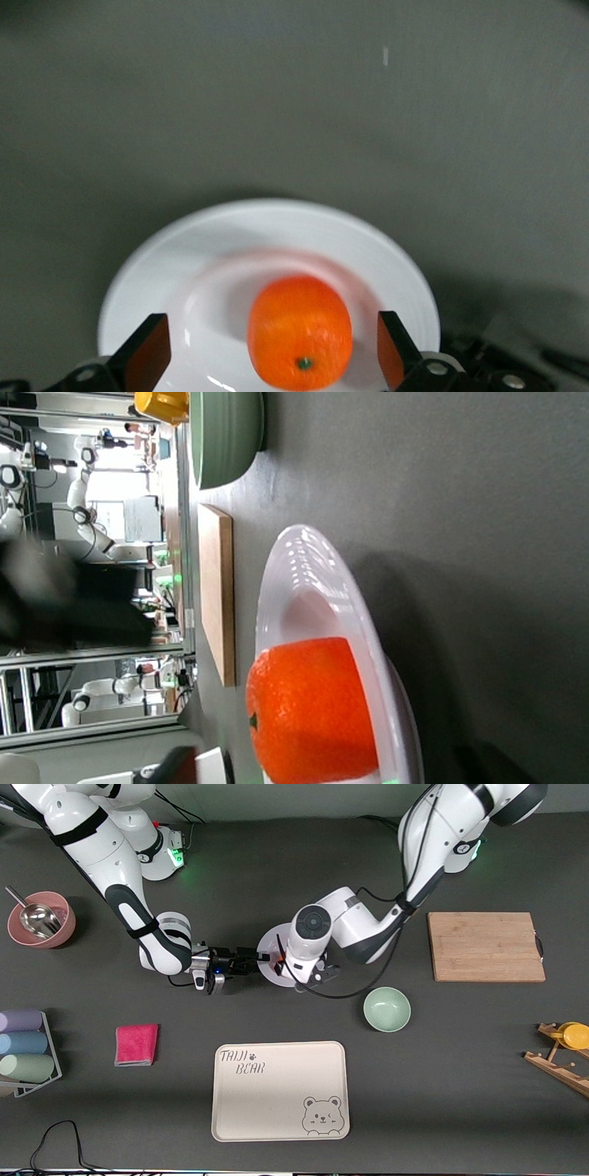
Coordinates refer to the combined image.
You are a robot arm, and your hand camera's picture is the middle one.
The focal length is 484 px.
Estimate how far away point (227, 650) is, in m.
0.66
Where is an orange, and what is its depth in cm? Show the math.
Position in the image: (312, 710)
Opposite edges: (297, 643), (321, 783)
Span in pixels = sqrt((321 - 297)**2 + (783 - 643)**2) = 142 px
True span ~ 5.5 cm
Depth = focal length * true span / span in pixels = 484 * 5.5 / 142 = 18.7 cm
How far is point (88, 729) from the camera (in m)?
1.33
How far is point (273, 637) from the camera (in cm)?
29.2
